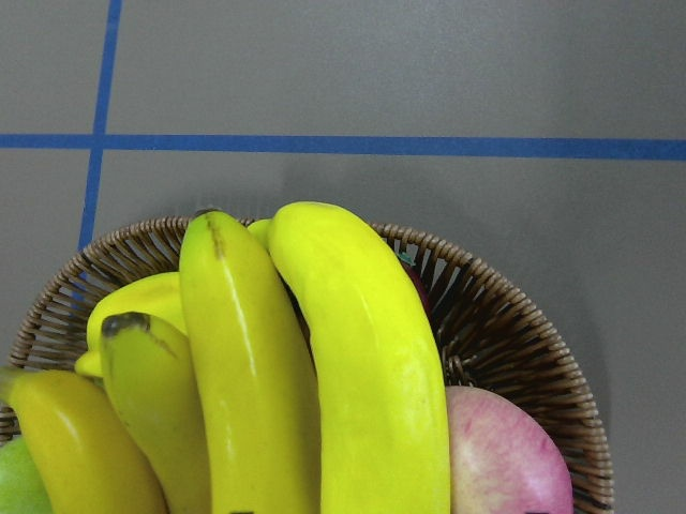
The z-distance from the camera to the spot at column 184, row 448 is 0.19 meters.
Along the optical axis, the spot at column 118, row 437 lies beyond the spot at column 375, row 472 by 0.07 meters.
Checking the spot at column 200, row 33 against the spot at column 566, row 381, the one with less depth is the spot at column 566, row 381.
